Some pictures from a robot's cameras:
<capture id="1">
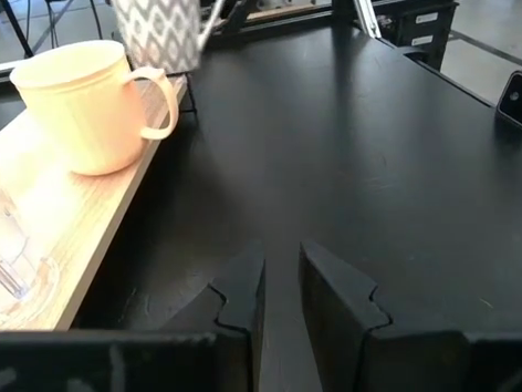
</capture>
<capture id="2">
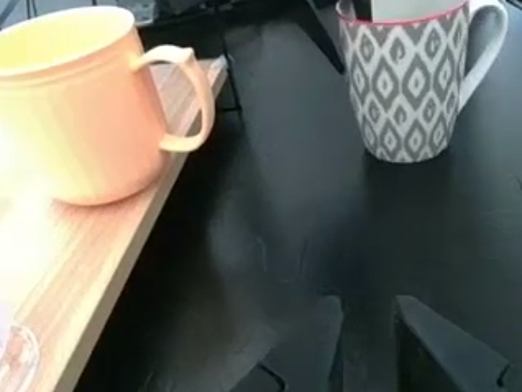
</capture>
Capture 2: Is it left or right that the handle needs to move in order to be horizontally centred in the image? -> right
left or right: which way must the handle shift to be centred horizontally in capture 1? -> right
